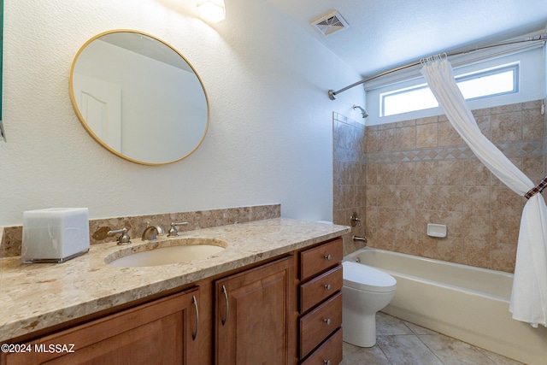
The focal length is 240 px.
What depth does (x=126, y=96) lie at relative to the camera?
111 cm

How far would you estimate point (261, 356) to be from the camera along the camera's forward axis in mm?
931

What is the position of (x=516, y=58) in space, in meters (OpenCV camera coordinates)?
(2.22, -1.13, 2.19)

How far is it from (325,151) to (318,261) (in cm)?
134

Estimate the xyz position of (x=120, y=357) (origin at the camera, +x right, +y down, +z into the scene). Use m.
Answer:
(-0.37, 0.42, 0.58)

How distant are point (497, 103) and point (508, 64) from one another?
36cm

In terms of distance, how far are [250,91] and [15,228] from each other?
134 cm

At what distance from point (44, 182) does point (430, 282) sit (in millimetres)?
2642

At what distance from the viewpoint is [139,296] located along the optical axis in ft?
1.94

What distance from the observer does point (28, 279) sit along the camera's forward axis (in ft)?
2.07

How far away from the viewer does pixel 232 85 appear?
5.00 ft

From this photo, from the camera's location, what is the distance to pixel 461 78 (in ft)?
8.23

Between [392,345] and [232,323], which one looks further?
[392,345]

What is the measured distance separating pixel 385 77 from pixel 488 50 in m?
0.91

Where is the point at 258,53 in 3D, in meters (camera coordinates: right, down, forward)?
(-0.11, -0.91, 1.70)

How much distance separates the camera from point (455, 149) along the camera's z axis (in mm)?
2469

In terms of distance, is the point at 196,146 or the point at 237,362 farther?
the point at 196,146

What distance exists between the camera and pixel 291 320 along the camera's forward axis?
1.08 metres

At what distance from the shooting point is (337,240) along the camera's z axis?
136cm

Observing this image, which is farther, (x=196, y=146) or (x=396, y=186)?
(x=396, y=186)

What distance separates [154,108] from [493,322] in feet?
8.73

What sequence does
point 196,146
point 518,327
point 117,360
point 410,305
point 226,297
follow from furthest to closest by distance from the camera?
point 410,305
point 518,327
point 196,146
point 226,297
point 117,360

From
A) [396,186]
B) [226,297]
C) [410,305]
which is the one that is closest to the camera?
[226,297]
